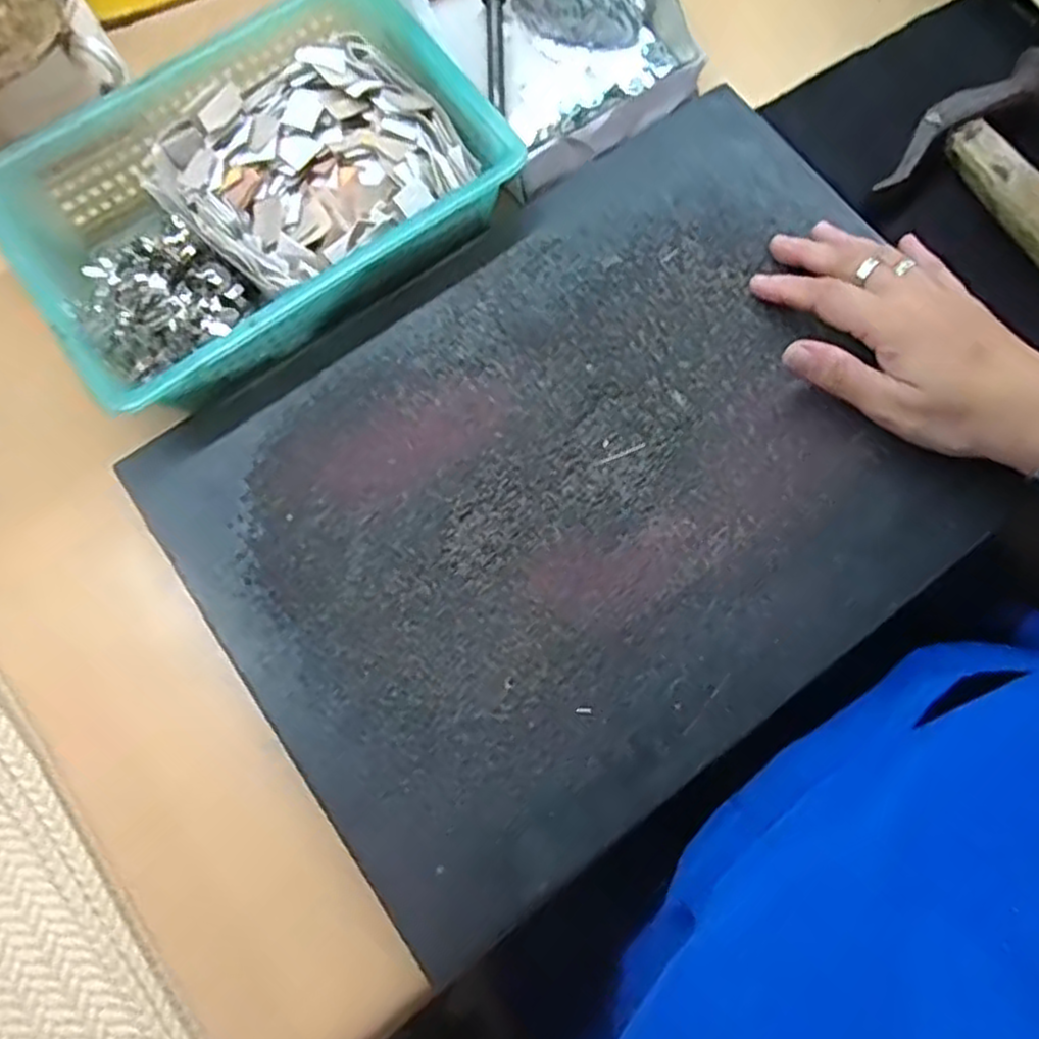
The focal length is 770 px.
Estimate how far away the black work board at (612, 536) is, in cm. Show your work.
Edges: (213, 635), (867, 225)
Real size ≈ 39.8 cm
Size in pixels = √((867 − 213)² + (635 − 225)²) = 772 px
Distance = focal length × real size / size in pixels = 770 × 39.8 / 772 = 39.7 cm
